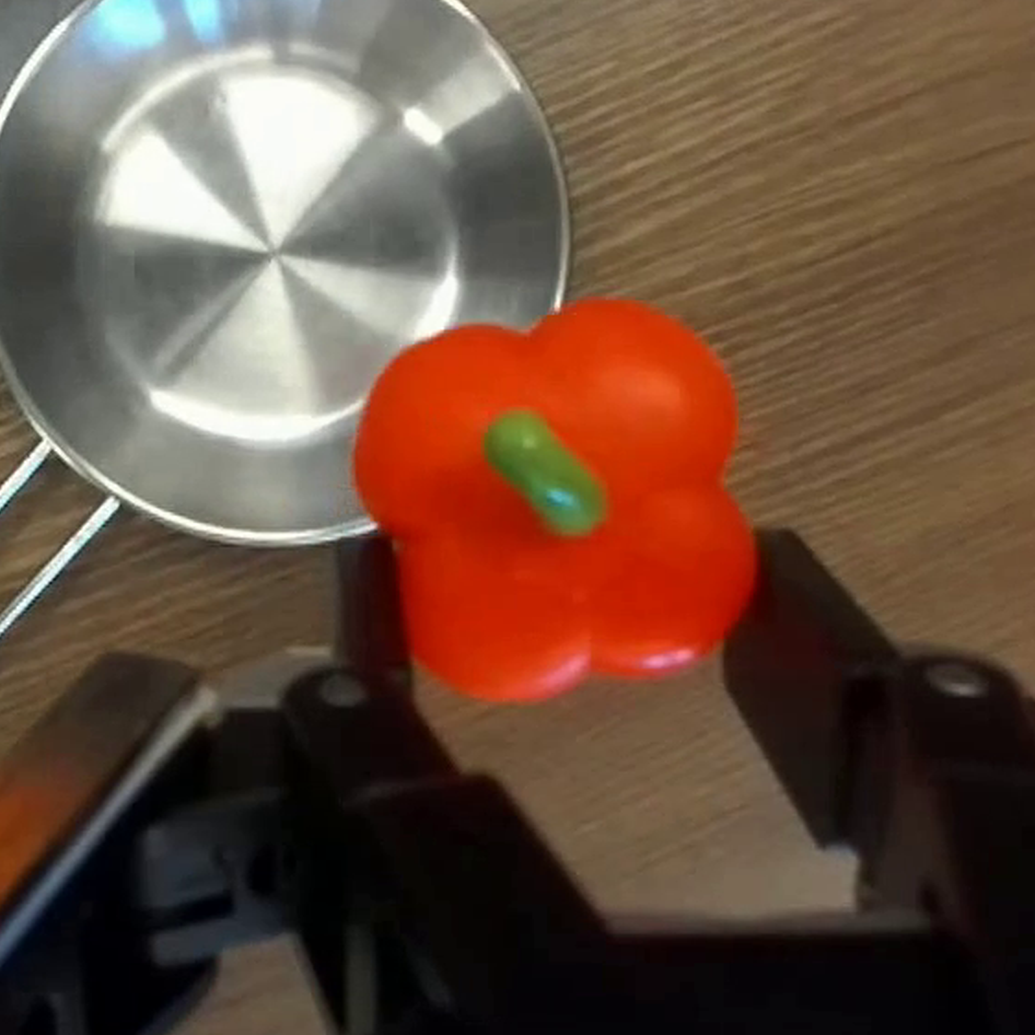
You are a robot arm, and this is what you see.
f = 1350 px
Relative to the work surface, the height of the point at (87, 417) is 0.7 inches.
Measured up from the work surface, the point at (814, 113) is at 0.0 inches.
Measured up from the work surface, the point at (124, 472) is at 0.9 inches.
